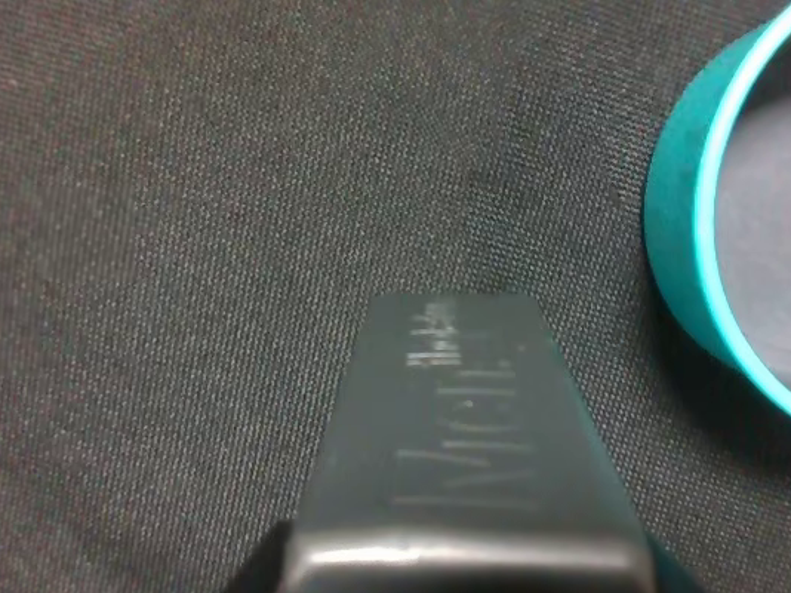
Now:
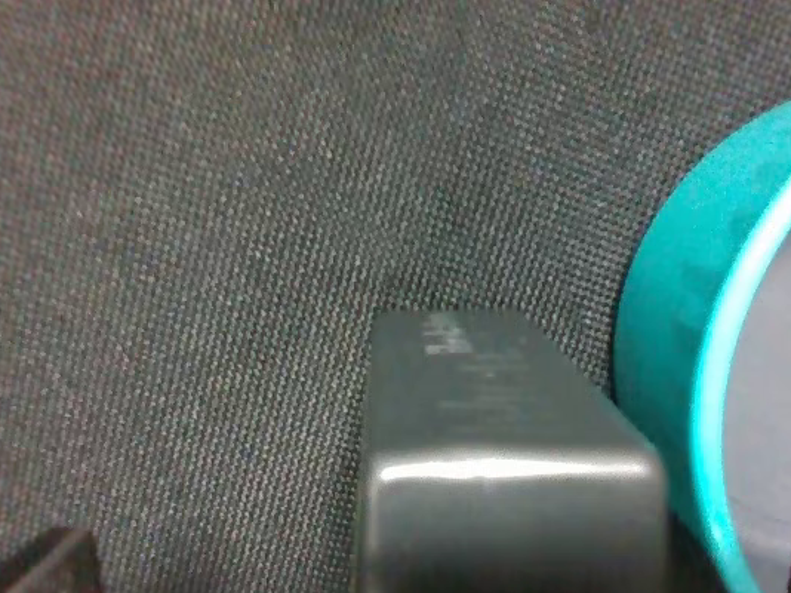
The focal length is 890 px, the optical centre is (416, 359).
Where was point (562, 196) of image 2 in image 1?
[599, 103]
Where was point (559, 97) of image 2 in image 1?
[593, 30]
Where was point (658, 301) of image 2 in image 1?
[670, 163]
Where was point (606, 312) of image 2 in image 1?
[637, 191]
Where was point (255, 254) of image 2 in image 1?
[375, 158]
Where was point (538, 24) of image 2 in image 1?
out of view
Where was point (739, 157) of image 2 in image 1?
[724, 57]
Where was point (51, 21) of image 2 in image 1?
out of view
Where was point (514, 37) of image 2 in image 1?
out of view
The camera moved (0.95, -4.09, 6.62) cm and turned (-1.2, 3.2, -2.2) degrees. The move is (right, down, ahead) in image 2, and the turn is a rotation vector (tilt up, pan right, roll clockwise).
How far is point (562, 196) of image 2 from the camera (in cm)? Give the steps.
Same point in image 1: (599, 103)
Lens distortion: small
Corrected for the turn = (599, 103) rotated by (1.2, -3.2, 2.2) degrees = (559, 92)
Disparity in y = 92 − 196 = -104 px
Pixels from centre = 92 − 359 = -267 px
Depth = (focal length × move down − pixels from centre × move ahead) / disparity = (890 × (-4.09) − (-267) × 6.62) / (-104) = (-3640.1 − (-1767.54)) / (-104) = -1872.56 / (-104) = 18.0 cm
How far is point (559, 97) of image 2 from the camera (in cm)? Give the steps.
Same point in image 1: (593, 30)
Lens distortion: small
Corrected for the turn = (593, 30) rotated by (1.2, -3.2, 2.2) degrees = (556, 18)
Disparity in y = 18 − 97 = -79 px
Pixels from centre = 18 − 359 = -341 px
Depth = (focal length × move down − pixels from centre × move ahead) / disparity = (890 × (-4.09) − (-341) × 6.62) / (-79) = (-3640.1 − (-2257.42)) / (-79) = -1382.68 / (-79) = 17.5 cm
